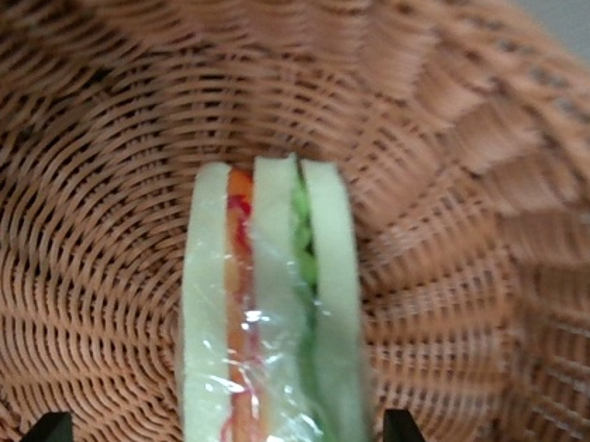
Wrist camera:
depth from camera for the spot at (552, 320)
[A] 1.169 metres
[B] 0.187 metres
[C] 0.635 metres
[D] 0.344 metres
B
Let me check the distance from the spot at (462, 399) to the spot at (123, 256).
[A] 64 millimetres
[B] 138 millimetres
B
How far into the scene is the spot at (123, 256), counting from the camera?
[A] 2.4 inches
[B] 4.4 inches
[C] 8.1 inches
C
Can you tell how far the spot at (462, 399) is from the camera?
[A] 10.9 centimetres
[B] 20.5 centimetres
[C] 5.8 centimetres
B
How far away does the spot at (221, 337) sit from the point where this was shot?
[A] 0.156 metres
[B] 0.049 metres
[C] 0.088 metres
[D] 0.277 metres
A
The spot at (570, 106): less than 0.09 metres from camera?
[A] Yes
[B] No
B
